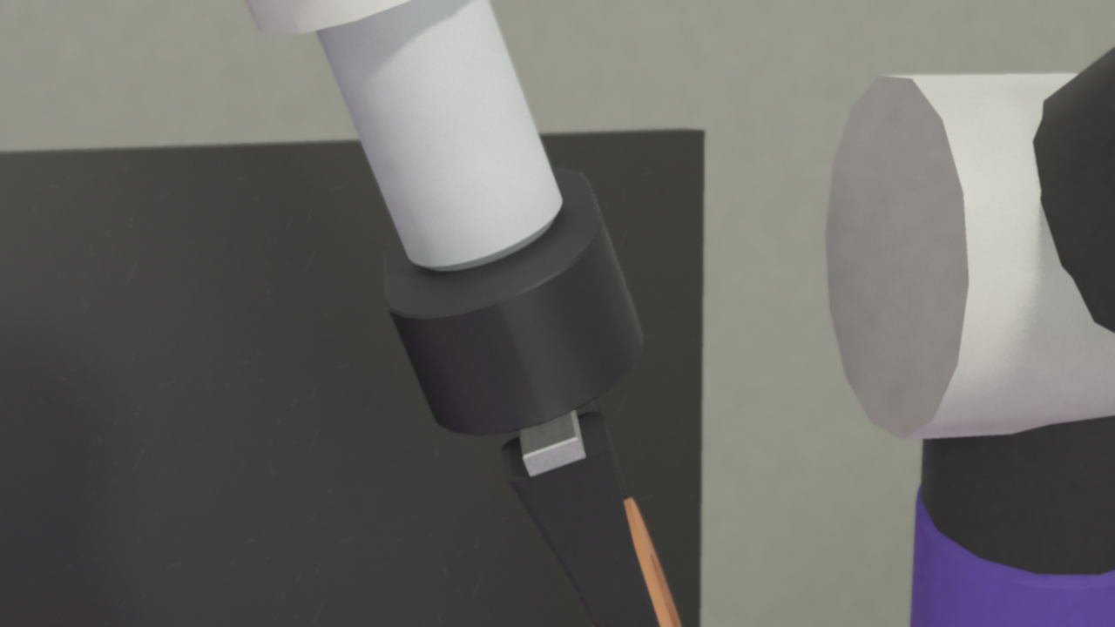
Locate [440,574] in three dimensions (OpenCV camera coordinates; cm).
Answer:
(-5.8, 12.9, 94.7)

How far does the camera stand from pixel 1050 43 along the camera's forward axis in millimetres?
3576

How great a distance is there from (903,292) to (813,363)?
3090mm

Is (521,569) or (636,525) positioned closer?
(636,525)

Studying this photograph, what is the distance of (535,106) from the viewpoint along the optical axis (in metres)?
3.23

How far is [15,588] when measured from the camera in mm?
844

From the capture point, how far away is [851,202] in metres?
0.46

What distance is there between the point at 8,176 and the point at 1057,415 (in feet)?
1.75

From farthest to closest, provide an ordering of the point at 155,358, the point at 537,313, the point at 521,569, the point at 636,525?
the point at 521,569 > the point at 155,358 > the point at 636,525 > the point at 537,313

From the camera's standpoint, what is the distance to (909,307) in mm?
425

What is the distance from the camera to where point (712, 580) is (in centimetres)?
348.1

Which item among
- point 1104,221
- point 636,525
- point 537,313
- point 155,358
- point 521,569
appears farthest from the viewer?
point 521,569

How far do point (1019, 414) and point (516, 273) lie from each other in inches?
4.79

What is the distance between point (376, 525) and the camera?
927 mm

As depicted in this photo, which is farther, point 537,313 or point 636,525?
point 636,525

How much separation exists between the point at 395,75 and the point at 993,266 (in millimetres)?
146

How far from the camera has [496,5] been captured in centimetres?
318.4

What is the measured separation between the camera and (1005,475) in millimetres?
444

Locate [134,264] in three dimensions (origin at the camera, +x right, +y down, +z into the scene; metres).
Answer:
(-0.189, -0.022, 0.851)

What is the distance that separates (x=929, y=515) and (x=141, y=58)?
266.0 centimetres

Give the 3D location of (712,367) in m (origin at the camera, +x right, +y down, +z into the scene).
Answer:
(0.277, 0.098, 3.420)

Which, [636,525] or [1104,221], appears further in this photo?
[636,525]

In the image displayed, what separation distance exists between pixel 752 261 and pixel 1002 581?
9.765ft
